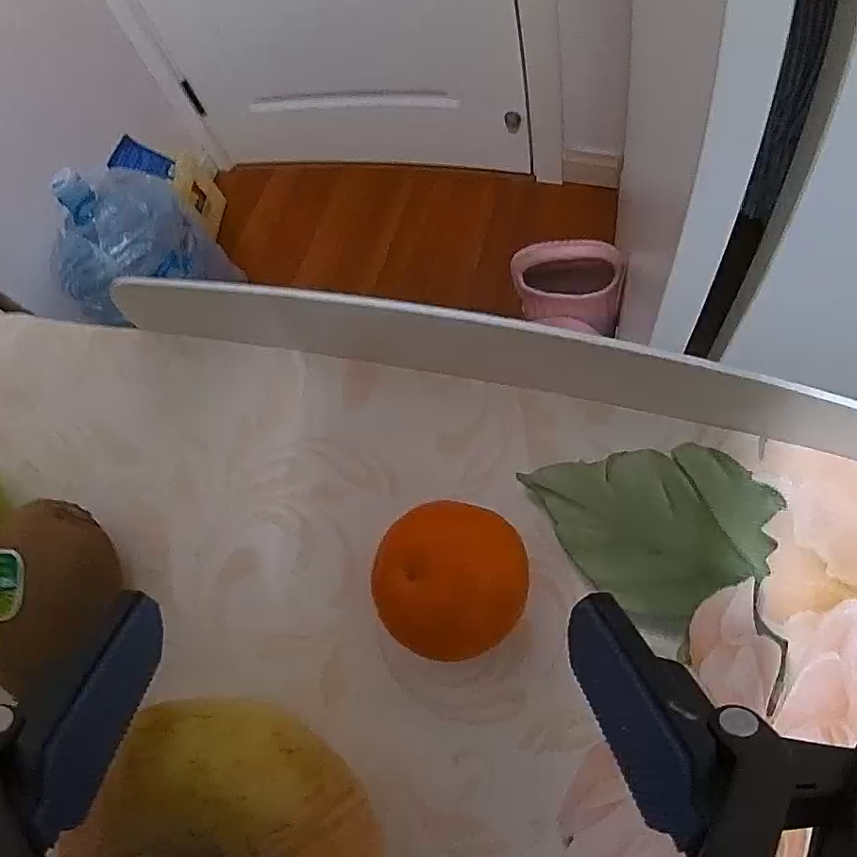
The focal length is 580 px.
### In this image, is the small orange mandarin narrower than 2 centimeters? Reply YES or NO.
NO

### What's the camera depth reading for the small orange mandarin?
11.6 centimeters

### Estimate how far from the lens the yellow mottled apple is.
8.1 centimeters

